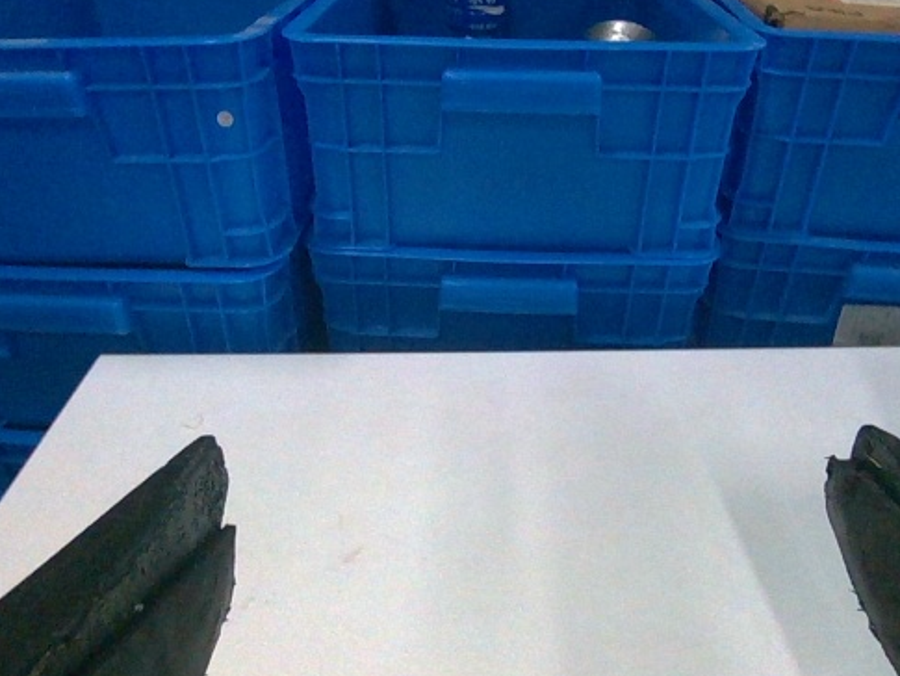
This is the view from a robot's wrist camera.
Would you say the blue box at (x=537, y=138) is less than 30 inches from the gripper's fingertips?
Yes.

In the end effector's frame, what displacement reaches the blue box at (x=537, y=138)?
Right: 1.5 inches / down: 4.3 inches / forward: 16.3 inches.

